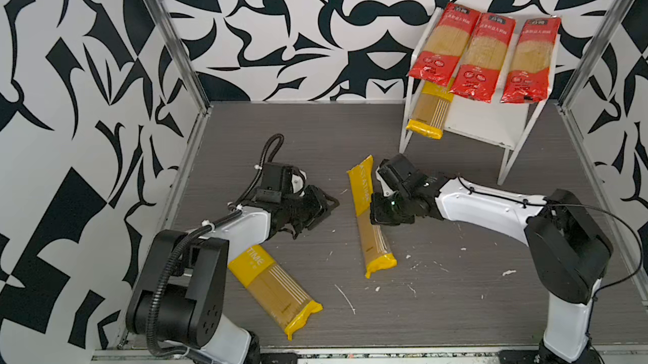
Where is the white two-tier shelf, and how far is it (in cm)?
(503, 125), 96.4 cm
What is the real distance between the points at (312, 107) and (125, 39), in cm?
55.4
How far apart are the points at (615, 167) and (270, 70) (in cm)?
104.1
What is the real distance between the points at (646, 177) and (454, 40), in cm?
57.8
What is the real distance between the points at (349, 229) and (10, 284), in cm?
62.4
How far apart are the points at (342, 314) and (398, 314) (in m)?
0.12
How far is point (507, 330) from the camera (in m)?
0.81
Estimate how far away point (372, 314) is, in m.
0.83
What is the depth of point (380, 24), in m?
1.08
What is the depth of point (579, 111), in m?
1.28
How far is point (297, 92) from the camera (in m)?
1.25
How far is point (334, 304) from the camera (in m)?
0.84
